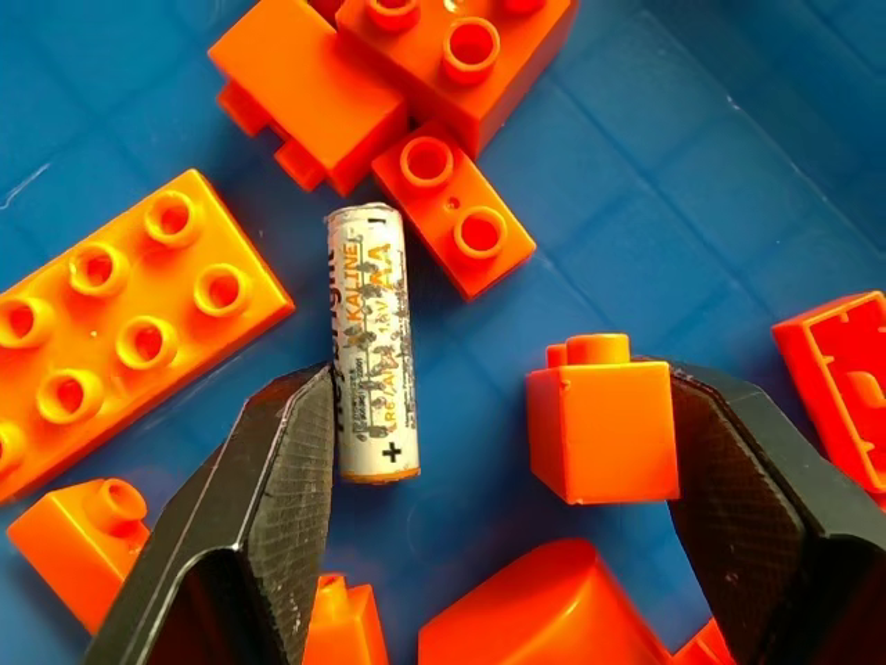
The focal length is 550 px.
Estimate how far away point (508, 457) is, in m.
0.105
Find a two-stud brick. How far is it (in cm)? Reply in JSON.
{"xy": [454, 219], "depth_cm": 9.7}
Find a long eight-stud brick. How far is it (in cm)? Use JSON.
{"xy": [118, 327], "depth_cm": 9.5}
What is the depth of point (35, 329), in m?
0.092
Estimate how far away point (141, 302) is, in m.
0.096
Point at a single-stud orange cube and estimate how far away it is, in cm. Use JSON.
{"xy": [605, 431], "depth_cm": 7.9}
